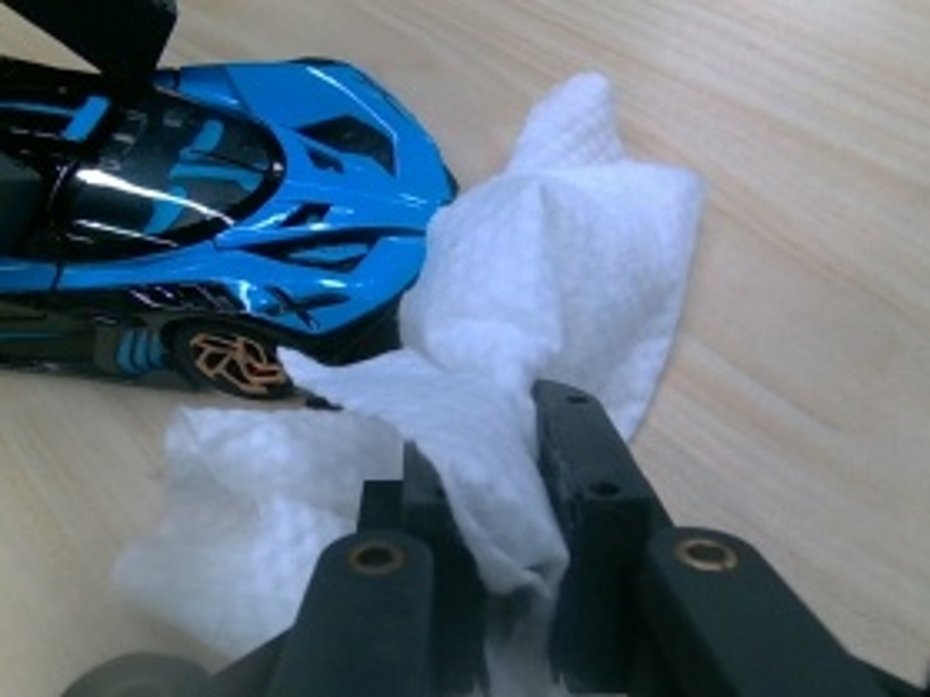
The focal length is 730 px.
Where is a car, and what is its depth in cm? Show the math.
Pixel: (248, 181)
Endpoints: (70, 367), (99, 75)
Size in pixels = sqrt((99 - 70)^2 + (367 - 75)^2) = 293 px
Real size ≈ 5.4 cm
Depth = focal length * real size / size in pixels = 730 * 5.4 / 293 = 13.5 cm
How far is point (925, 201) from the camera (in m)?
0.139
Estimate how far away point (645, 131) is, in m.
0.158
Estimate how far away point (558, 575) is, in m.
0.074
